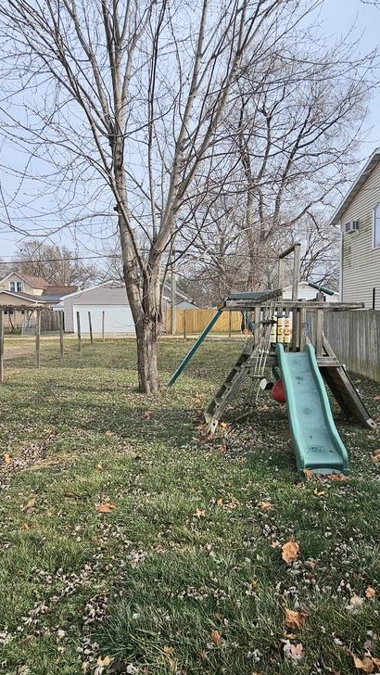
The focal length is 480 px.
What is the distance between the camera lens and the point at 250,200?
877 cm

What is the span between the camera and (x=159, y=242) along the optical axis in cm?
772

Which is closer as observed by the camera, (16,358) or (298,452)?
(298,452)

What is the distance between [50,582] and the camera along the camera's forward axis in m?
2.76

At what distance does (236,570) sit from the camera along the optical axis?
2779mm

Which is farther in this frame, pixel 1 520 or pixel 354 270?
pixel 354 270

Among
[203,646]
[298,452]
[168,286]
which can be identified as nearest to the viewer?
[203,646]

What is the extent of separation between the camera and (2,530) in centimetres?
343

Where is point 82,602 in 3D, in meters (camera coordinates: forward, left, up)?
(2.56, 0.57, -1.41)

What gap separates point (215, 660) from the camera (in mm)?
2083

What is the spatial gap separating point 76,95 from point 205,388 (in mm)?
5255

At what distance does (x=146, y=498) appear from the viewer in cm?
386

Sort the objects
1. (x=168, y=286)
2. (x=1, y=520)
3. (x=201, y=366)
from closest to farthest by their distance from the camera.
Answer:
(x=1, y=520)
(x=201, y=366)
(x=168, y=286)

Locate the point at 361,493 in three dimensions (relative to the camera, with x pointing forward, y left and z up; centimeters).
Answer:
(380, -138, -126)

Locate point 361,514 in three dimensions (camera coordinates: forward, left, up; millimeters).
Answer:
(3418, -1244, -1281)

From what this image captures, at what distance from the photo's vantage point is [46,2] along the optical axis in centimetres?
608

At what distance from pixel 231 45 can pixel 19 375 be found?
844cm

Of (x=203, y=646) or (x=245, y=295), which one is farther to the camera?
(x=245, y=295)

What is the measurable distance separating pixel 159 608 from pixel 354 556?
48.0 inches

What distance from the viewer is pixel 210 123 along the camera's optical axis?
6728 mm

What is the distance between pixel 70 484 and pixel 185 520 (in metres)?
1.24

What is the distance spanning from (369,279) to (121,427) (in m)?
12.1

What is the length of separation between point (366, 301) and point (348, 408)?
10479mm
